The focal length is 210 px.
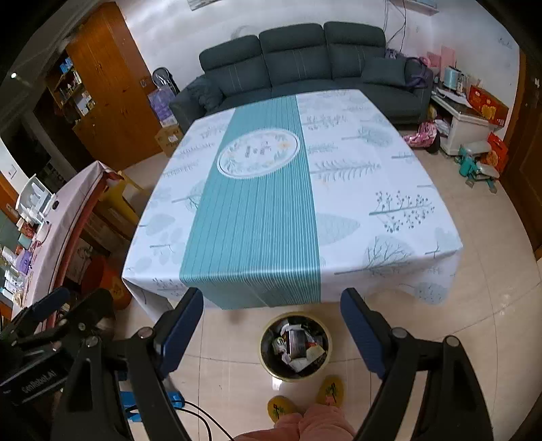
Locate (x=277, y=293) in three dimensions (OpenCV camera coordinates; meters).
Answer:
(0.010, 0.103, 0.348)

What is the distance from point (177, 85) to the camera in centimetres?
170.5

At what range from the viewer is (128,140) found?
1.921 metres

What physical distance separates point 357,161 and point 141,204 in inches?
74.67

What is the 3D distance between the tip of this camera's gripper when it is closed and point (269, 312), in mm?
835

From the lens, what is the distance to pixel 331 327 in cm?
79.8

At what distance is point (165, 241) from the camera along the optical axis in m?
0.376

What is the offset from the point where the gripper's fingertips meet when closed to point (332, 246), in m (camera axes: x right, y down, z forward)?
(0.086, -0.018, 0.160)

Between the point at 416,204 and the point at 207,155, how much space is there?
19.80 inches

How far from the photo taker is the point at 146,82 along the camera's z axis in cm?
147.8

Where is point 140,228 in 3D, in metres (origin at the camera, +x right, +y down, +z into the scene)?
(-0.311, -0.012, 0.420)

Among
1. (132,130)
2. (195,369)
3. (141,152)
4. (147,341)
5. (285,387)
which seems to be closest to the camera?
(147,341)

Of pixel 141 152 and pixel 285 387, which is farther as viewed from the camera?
pixel 141 152

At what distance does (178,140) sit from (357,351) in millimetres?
2240

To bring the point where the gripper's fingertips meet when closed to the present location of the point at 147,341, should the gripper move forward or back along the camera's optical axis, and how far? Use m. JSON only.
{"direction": "back", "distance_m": 0.059}

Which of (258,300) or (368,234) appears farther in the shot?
(258,300)

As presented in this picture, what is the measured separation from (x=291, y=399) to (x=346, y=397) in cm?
23.0

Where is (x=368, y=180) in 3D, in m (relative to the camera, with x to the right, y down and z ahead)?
(0.175, -0.097, 0.340)

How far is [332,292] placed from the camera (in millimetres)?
339

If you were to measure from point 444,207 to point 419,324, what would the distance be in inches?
27.67

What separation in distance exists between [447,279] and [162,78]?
106.23 inches

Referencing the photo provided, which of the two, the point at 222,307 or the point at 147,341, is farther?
the point at 222,307

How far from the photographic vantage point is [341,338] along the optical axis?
763 millimetres

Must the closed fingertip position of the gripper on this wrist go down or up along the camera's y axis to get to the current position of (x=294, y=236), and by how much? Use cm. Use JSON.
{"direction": "up", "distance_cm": 3.3}

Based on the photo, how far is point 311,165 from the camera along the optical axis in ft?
1.290

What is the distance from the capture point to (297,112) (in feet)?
1.771

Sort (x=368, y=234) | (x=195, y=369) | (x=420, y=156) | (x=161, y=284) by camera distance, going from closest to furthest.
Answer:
(x=368, y=234)
(x=161, y=284)
(x=195, y=369)
(x=420, y=156)
